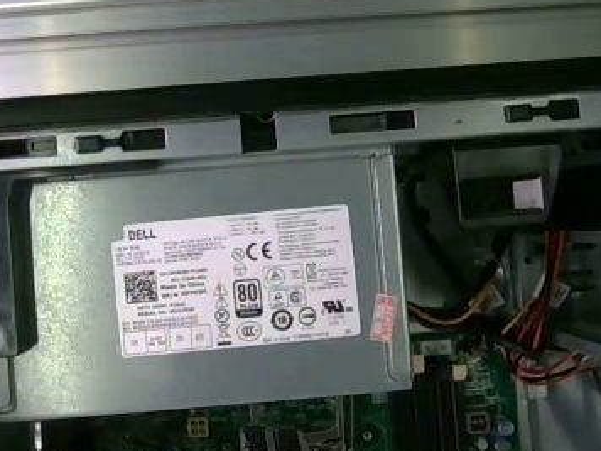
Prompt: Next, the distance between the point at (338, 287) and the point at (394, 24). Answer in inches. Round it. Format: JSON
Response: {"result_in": 8}

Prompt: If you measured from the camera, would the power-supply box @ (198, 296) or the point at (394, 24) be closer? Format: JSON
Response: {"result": "power-supply box @ (198, 296)"}

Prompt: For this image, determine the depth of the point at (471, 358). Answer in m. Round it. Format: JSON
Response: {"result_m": 0.37}

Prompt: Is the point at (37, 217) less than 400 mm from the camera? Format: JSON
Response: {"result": true}

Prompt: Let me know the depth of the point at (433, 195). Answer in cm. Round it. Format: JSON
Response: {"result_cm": 38}

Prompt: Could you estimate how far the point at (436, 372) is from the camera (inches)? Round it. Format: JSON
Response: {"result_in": 14}

